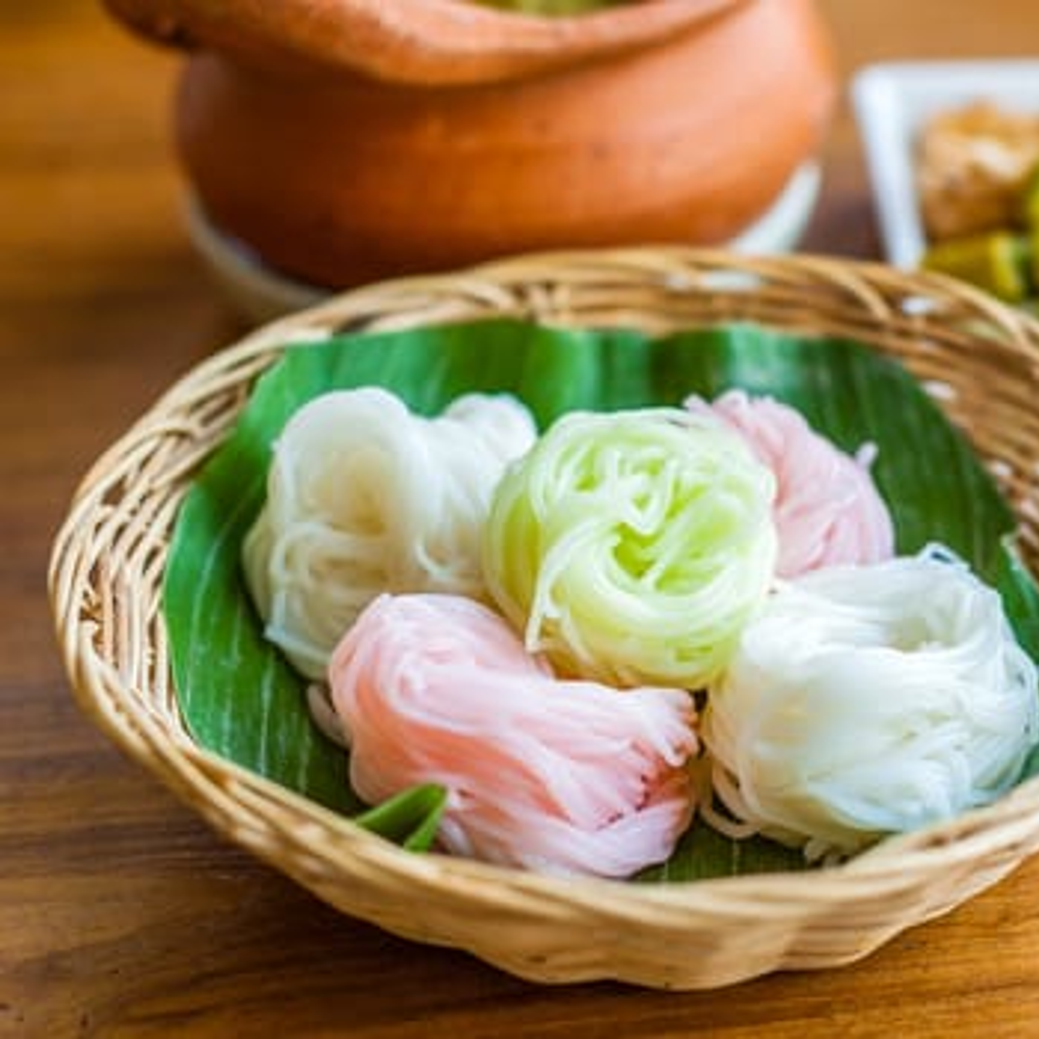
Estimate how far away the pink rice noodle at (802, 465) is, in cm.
59.4
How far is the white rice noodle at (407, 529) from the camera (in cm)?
57.7
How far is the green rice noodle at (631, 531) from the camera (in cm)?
55.2
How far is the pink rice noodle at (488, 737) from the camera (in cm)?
52.9
